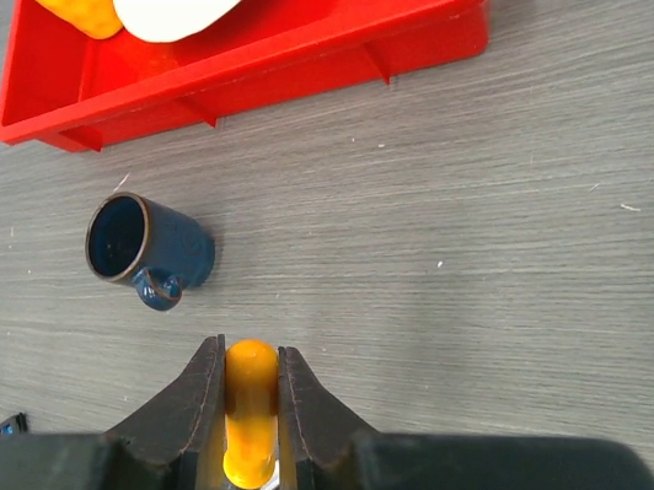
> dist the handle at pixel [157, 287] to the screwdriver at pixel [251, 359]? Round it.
I'd say 21 cm.
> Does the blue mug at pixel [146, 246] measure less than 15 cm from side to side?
yes
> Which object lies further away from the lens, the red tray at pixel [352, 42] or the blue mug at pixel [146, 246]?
The blue mug is the farther one.
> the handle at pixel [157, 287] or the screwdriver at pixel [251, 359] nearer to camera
The screwdriver is nearer.
